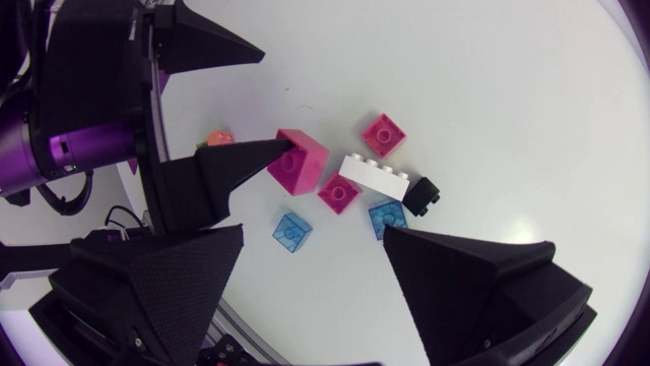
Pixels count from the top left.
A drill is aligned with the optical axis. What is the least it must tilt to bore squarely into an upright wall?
69°
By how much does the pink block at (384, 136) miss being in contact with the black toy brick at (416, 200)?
0.037 m
